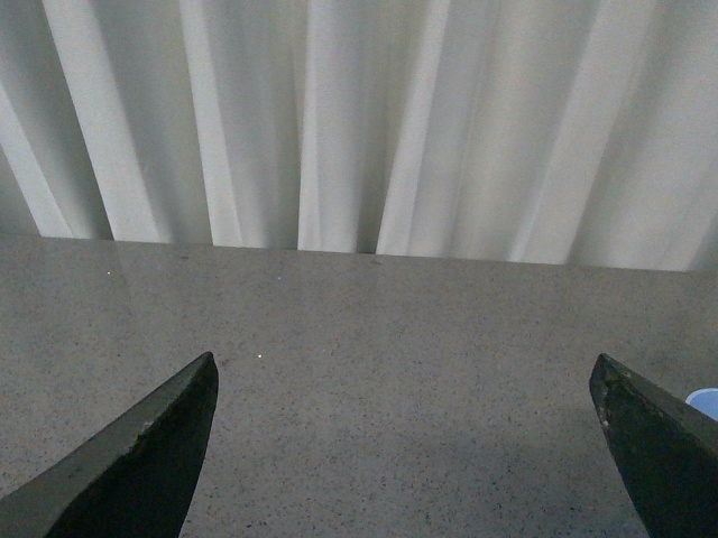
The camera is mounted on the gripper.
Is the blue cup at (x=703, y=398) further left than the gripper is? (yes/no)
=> no
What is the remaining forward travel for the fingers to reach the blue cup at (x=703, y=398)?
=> 0.158 m from the fingertips.
